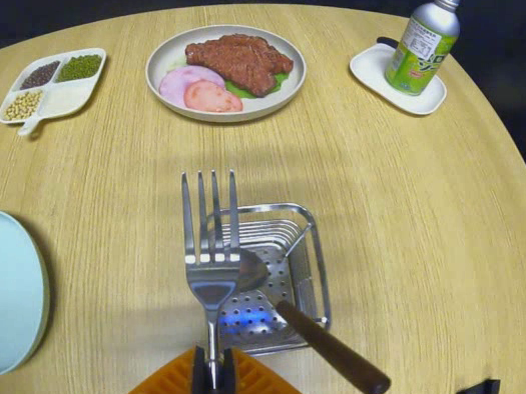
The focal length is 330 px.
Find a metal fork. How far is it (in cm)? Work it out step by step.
Location: (210, 293)
Opposite edges: (187, 281), (237, 278)
Apparent size = sqrt((237 - 187)^2 + (281 - 278)^2) = 50 px
Actual size: about 2.2 cm
Depth = focal length * actual size / apparent size = 330 * 2.2 / 50 = 14.5 cm
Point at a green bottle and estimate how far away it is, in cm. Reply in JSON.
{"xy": [433, 28], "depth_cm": 24.7}
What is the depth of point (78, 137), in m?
0.375
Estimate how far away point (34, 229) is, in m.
0.331
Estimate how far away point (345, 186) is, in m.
0.320
